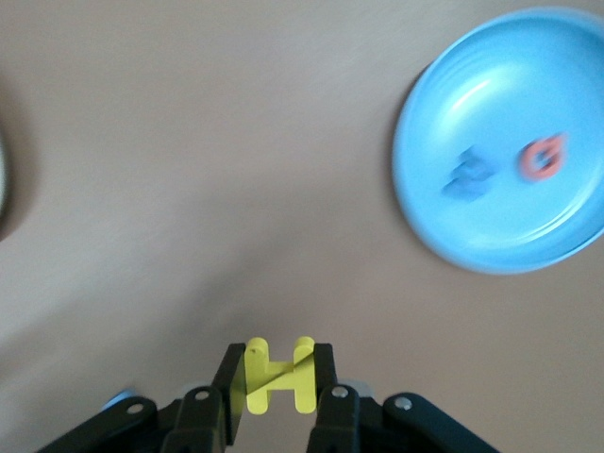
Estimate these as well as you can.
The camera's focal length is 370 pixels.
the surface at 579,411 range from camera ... 366 mm
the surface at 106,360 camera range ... 357 mm
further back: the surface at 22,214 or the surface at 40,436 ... the surface at 40,436
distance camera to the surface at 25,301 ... 344 mm
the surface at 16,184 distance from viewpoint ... 319 mm
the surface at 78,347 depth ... 354 mm
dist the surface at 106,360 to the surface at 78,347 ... 29 mm
